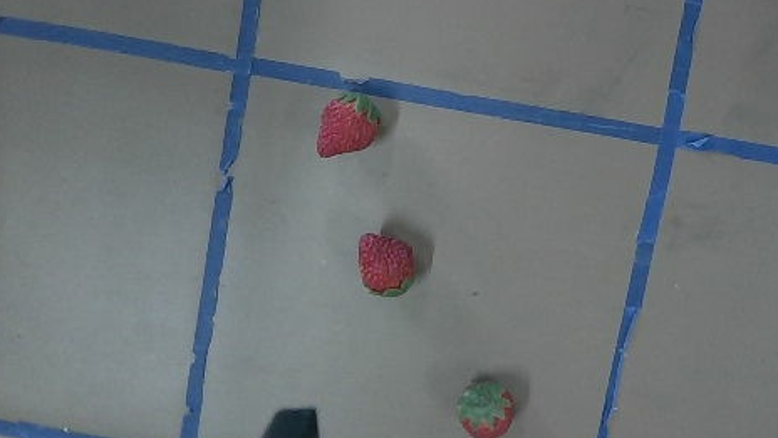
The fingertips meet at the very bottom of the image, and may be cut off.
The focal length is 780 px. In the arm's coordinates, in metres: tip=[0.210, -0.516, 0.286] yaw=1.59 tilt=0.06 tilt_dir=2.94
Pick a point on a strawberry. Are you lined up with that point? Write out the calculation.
Strawberry: pixel (349, 114)
Going straight down, the gripper lands at: (512, 220)
Offset right in the image: about -0.086 m
Offset up in the image: about 0.063 m
Image right, in the arm's axes = (cos(yaw), sin(yaw)) = (cos(1.59), sin(1.59)) = (-0.019, 1.000)
Image up, in the arm's axes = (-sin(yaw), cos(yaw)) = (-1.000, -0.019)
Move = offset right * image right + offset up * image up = -0.086 * (-0.019, 1.000) + 0.063 * (-1.000, -0.019) = (-0.061, -0.087) m
Target = tip + move = (0.210, -0.516) + (-0.061, -0.087) = (0.149, -0.603) m
Distance to move = sqrt((-0.061)^2 + (-0.087)^2) = 0.106 m
Lined up (within 0.02 m)? 0.106 >= 0.02, so no
